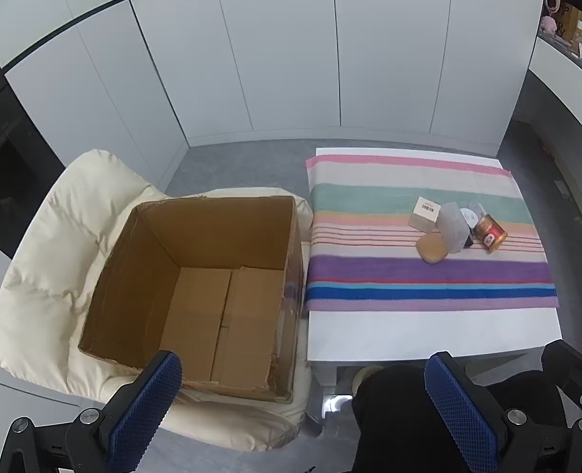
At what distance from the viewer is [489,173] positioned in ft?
2.13

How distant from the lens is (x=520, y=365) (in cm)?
72.4

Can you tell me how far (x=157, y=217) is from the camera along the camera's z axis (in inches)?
19.43

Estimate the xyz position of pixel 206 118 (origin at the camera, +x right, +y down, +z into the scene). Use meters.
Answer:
(-0.467, -0.661, 1.476)

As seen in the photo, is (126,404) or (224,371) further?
(224,371)

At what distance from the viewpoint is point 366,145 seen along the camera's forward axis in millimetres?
1443

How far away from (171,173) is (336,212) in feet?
3.95

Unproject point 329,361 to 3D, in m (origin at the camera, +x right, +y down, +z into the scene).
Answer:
(0.064, 0.208, 0.451)

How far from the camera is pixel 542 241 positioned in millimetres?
983

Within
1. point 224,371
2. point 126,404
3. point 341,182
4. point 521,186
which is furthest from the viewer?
point 521,186

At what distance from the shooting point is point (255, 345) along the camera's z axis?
0.51 meters

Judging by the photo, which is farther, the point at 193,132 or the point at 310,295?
the point at 193,132

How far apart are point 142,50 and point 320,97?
0.92 metres

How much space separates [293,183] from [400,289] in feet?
3.03

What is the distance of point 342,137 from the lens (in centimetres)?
148.1

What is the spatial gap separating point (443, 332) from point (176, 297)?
1.785 ft

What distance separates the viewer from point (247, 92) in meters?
1.32

